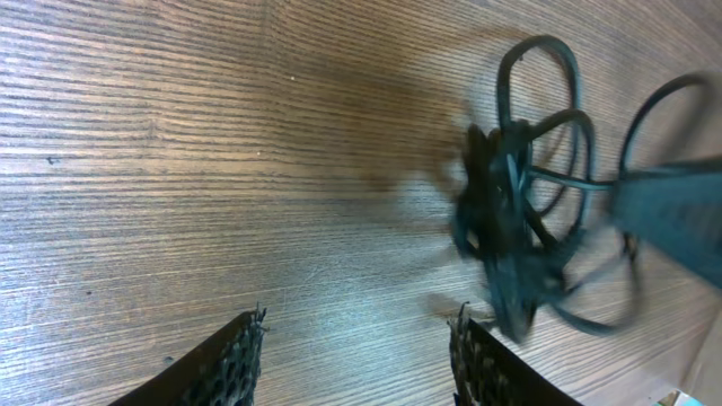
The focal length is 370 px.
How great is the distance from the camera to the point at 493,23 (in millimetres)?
188

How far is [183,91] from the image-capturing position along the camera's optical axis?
0.13 metres

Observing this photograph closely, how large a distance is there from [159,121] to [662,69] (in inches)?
14.21

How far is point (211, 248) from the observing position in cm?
15.1

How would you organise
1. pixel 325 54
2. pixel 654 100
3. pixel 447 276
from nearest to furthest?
pixel 325 54 < pixel 447 276 < pixel 654 100

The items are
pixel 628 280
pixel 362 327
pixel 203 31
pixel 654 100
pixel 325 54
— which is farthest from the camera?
pixel 628 280

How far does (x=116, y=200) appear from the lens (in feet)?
0.42

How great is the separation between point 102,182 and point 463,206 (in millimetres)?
177

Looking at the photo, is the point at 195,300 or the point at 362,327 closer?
the point at 195,300

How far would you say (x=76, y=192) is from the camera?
0.12 metres

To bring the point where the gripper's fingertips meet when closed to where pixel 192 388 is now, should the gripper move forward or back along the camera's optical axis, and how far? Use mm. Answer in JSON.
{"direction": "back", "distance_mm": 36}

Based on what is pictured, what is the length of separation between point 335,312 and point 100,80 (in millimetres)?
145

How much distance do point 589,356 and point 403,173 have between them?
382 millimetres

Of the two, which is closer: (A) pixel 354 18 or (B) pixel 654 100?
(A) pixel 354 18

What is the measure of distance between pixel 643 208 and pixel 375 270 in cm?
12.3

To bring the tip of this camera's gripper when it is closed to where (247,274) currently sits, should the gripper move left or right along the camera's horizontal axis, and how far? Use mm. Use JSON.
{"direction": "left", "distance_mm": 50}

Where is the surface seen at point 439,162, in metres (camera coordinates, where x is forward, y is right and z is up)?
(0.200, 0.042, 0.023)

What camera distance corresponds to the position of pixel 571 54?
0.23 metres

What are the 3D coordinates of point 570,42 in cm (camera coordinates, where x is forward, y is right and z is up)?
(22.3, 12.8, 10.0)

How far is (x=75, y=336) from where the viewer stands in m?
0.14

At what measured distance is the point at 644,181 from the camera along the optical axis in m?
0.12

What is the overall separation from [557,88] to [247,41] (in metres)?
0.19

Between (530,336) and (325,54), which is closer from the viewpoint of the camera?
(325,54)

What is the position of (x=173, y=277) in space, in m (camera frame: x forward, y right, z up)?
(0.147, -0.076, -0.030)

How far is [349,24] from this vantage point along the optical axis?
0.15 m

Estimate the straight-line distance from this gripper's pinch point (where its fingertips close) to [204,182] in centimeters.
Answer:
8.6

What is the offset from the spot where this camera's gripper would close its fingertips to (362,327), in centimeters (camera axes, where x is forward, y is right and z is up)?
(11.5, 0.1, -3.7)
